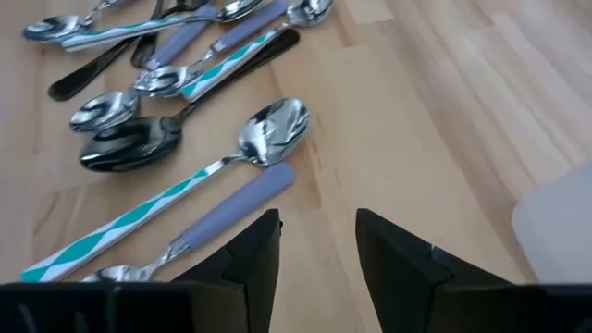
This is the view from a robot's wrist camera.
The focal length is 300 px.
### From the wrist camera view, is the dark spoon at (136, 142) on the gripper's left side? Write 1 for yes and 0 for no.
1

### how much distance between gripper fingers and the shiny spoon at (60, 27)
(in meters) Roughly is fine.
0.29 meters from the fingertips.

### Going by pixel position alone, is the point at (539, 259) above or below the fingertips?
In the camera image, the point at (539, 259) is below the fingertips.

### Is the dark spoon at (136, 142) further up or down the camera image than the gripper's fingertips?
The dark spoon at (136, 142) is further up in the camera image.

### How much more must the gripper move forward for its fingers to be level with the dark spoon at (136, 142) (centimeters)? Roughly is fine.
About 10 centimeters.

